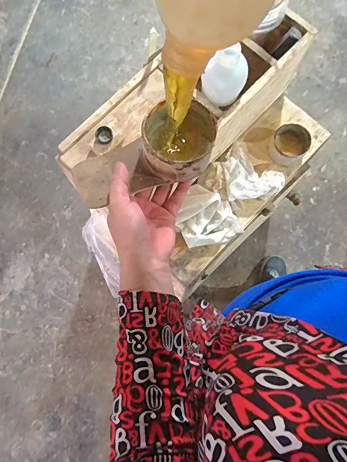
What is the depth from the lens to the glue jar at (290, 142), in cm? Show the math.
Opposite edges: (289, 123), (288, 165)
Actual size across the view ~ 9.7 cm
Size in pixels = sqrt((289 - 288)**2 + (165 - 123)**2) = 42 px
Focal length ~ 350 px
Depth = focal length * actual size / size in pixels = 350 * 9.7 / 42 = 80.8 cm
